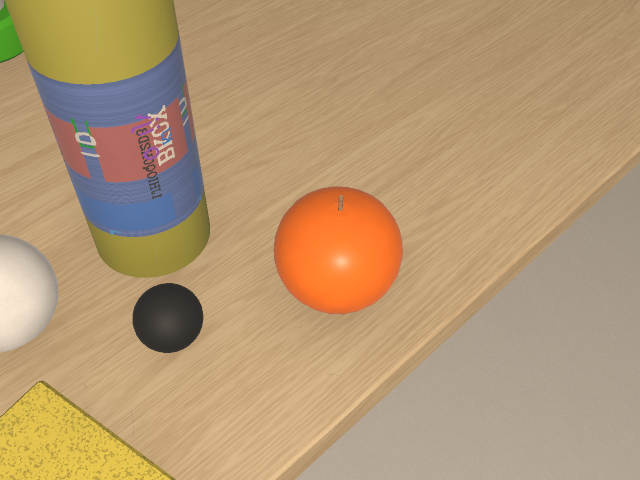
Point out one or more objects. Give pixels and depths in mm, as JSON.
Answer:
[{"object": "ball", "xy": [167, 318], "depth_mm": 368}]

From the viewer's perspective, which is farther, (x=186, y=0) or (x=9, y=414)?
(x=186, y=0)

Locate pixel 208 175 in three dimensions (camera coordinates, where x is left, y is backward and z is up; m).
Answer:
(0.081, -0.491, 0.047)

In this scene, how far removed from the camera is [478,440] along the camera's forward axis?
1253mm

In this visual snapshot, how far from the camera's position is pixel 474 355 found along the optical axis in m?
1.370

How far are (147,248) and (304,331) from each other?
0.353 feet

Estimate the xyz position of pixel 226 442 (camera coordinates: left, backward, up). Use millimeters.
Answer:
(50, -360, -108)

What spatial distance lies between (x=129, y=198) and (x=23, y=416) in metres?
0.125

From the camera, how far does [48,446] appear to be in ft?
1.088

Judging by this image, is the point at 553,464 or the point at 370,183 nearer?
the point at 370,183

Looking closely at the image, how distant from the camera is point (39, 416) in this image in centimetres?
34.2

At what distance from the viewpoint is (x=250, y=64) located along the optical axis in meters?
0.580

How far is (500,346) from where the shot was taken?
138.5 centimetres

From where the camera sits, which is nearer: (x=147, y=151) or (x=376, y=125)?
(x=147, y=151)

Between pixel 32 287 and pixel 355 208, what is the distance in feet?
0.592

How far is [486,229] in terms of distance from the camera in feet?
1.514

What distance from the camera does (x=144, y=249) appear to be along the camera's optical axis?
0.409 m

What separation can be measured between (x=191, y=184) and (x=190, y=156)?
0.019m
